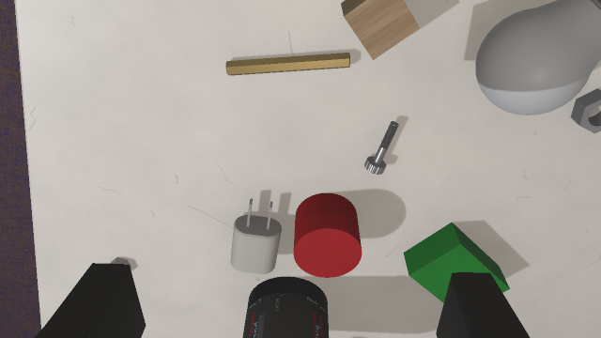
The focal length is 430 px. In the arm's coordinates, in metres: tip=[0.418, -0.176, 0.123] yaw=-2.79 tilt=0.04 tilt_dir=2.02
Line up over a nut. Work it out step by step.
Nut: pixel (585, 108)
Where the gripper would land: (301, 89)
Offset right in the image ≈ 0.150 m
Offset up in the image ≈ -0.004 m
Image right, in the arm's axes = (cos(yaw), sin(yaw)) = (cos(-2.79), sin(-2.79)) = (-0.939, -0.344)
Image up, in the arm's axes = (-sin(yaw), cos(yaw)) = (0.344, -0.939)
Move = offset right · image right + offset up · image up = 0.150 · (-0.939, -0.344) + (-0.004) · (0.344, -0.939) = (-0.142, -0.048) m
Goal = tip + move = (0.418, -0.176) + (-0.142, -0.048) = (0.276, -0.224) m
Distance to move = √((-0.142)² + (-0.048)²) = 0.150 m
Lined up to begin with (within 0.02 m)? 0.150 ≥ 0.02, so no
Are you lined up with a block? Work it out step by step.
Block: pixel (448, 259)
Where the gripper would land: (301, 89)
Offset right in the image ≈ 0.095 m
Offset up in the image ≈ -0.106 m
Image right, in the arm's axes = (cos(yaw), sin(yaw)) = (cos(-2.79), sin(-2.79)) = (-0.939, -0.344)
Image up, in the arm's axes = (-sin(yaw), cos(yaw)) = (0.344, -0.939)
Move = offset right · image right + offset up · image up = 0.095 · (-0.939, -0.344) + (-0.106) · (0.344, -0.939) = (-0.126, 0.067) m
Goal = tip + move = (0.418, -0.176) + (-0.126, 0.067) = (0.292, -0.109) m
Distance to move = √((-0.126)² + 0.067²) = 0.143 m
Lined up (within 0.02 m)? 0.143 ≥ 0.02, so no
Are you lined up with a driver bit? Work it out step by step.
Driver bit: pixel (288, 64)
Where the gripper would land: (301, 89)
Offset right in the image ≈ -0.006 m
Offset up in the image ≈ 0.017 m
Image right, in the arm's axes = (cos(yaw), sin(yaw)) = (cos(-2.79), sin(-2.79)) = (-0.939, -0.344)
Image up, in the arm's axes = (-sin(yaw), cos(yaw)) = (0.344, -0.939)
Move = offset right · image right + offset up · image up = -0.006 · (-0.939, -0.344) + 0.017 · (0.344, -0.939) = (0.011, -0.014) m
Goal = tip + move = (0.418, -0.176) + (0.011, -0.014) = (0.429, -0.190) m
Distance to move = √(0.011² + (-0.014)²) = 0.018 m
Lined up (within 0.02 m)? 0.018 < 0.02, so yes
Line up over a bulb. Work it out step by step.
Bulb: pixel (540, 56)
Where the gripper would land: (301, 89)
Offset right in the image ≈ 0.099 m
Offset up in the image ≈ 0.035 m
Image right, in the arm's axes = (cos(yaw), sin(yaw)) = (cos(-2.79), sin(-2.79)) = (-0.939, -0.344)
Image up, in the arm's axes = (-sin(yaw), cos(yaw)) = (0.344, -0.939)
Move = offset right · image right + offset up · image up = 0.099 · (-0.939, -0.344) + 0.035 · (0.344, -0.939) = (-0.081, -0.067) m
Goal = tip + move = (0.418, -0.176) + (-0.081, -0.067) = (0.337, -0.243) m
Distance to move = √((-0.081)² + (-0.067)²) = 0.105 m
Lined up to begin with (within 0.02 m)? 0.105 ≥ 0.02, so no
